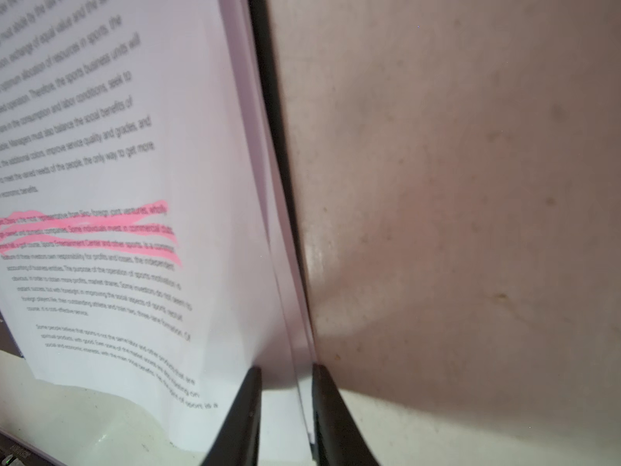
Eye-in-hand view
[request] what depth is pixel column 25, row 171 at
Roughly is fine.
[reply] 102 mm
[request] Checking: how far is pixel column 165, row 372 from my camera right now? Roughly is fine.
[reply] 120 mm
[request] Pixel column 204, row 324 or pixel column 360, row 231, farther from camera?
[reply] pixel column 204, row 324
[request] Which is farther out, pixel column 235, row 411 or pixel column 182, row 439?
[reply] pixel column 182, row 439
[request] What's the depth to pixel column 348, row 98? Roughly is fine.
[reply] 62 mm
